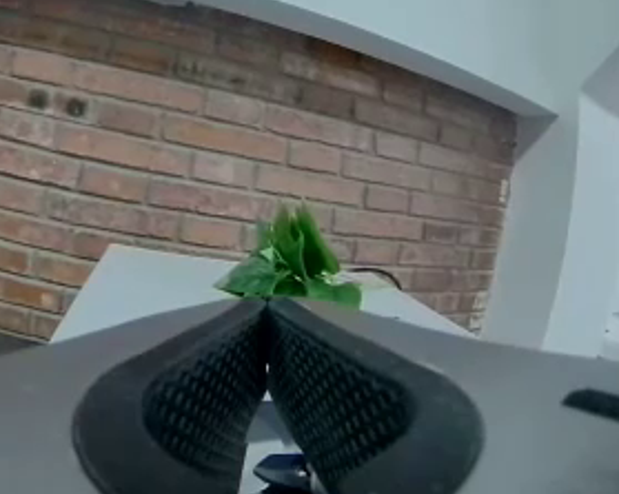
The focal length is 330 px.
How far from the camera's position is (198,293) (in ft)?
1.17

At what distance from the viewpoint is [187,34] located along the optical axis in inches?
18.53

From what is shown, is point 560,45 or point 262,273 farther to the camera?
point 560,45

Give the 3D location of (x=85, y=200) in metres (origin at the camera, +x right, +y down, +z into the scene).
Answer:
(-0.373, -0.059, 0.489)

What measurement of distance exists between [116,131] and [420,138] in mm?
625

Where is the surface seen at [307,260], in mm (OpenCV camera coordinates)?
(-2, 13, 341)

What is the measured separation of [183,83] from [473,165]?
0.71 meters

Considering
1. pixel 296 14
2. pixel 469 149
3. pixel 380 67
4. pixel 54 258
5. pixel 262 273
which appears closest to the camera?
pixel 262 273

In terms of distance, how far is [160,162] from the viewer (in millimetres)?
520

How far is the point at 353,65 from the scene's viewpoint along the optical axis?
606mm

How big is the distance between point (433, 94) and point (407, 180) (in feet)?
0.70

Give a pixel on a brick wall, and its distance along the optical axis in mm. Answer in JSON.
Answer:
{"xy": [1, 151], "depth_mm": 410}

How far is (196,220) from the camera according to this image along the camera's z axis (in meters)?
0.57

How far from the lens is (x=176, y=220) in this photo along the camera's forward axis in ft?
1.82

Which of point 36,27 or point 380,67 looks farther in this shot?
point 380,67

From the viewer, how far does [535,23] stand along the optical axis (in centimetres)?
63.1

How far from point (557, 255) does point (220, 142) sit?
808 mm

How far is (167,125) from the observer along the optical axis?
0.51 metres
